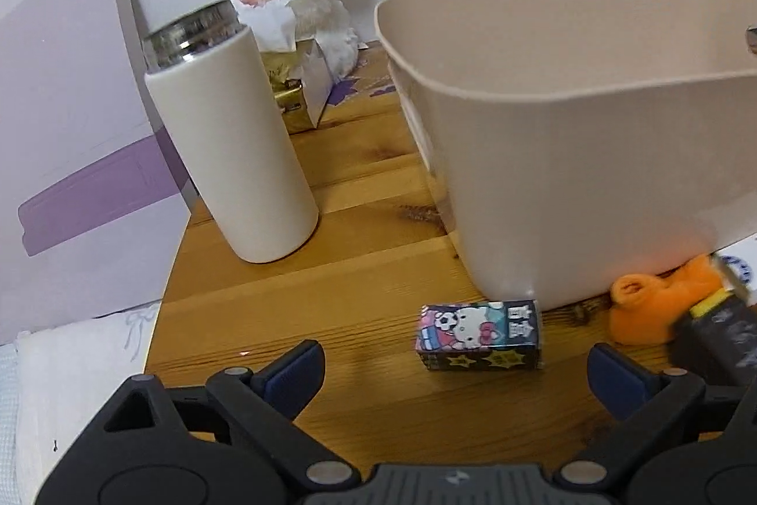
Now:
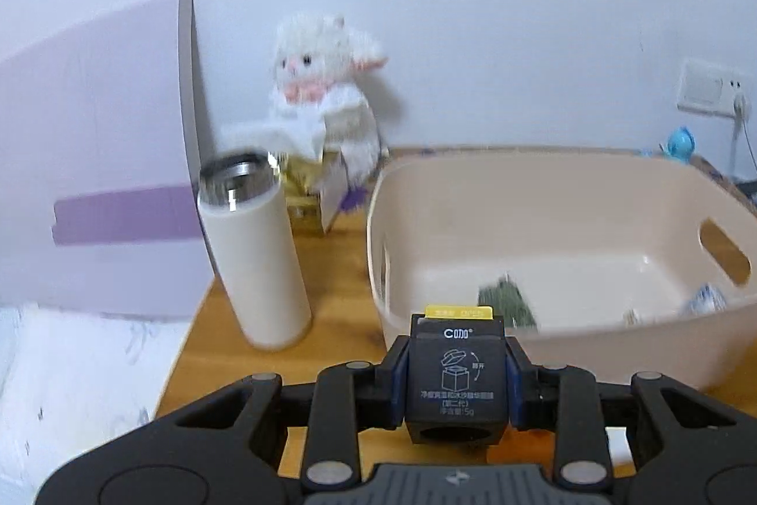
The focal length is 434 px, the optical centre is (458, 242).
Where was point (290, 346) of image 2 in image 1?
[297, 249]
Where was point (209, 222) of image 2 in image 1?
[159, 90]
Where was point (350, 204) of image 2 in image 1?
[338, 98]
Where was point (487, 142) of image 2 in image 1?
hidden
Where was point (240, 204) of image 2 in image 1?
[196, 55]
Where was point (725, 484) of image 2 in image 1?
on the gripper
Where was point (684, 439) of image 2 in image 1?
on the gripper
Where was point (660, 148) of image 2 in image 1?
hidden
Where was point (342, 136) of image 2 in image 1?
[314, 27]
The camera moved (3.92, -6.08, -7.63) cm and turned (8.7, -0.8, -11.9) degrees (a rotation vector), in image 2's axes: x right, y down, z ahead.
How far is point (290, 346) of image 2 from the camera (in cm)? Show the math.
Match in image 1: (297, 249)
Lens distortion: too large to triangulate
Estimated depth ≈ 33.1 cm
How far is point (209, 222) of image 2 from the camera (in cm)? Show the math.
Match in image 1: (159, 90)
Lens distortion: too large to triangulate
Estimated depth ≈ 25.5 cm
